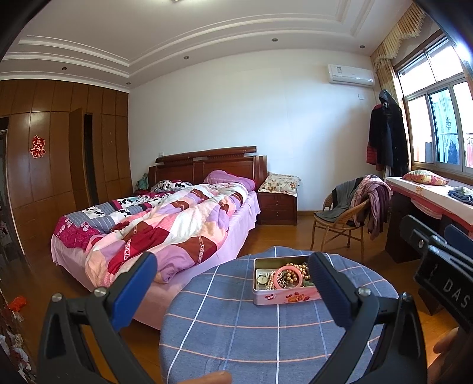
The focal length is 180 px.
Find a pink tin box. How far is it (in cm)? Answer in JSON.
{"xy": [303, 294], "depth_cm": 36.2}
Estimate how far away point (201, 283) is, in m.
0.46
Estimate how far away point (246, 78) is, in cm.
236.5
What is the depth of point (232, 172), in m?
2.52
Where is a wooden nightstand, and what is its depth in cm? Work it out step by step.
Pixel: (278, 207)
Endpoints: (276, 224), (277, 193)
Span in pixels = √((277 − 276)² + (224 − 193)²) = 31 px
Physical span ≈ 41.6 cm
Depth = focal length × physical span / span in pixels = 180 × 41.6 / 31 = 241.5 cm
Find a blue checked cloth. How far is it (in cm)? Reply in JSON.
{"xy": [214, 328], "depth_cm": 31.3}
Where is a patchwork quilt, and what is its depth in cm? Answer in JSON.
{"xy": [186, 229], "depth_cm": 102.0}
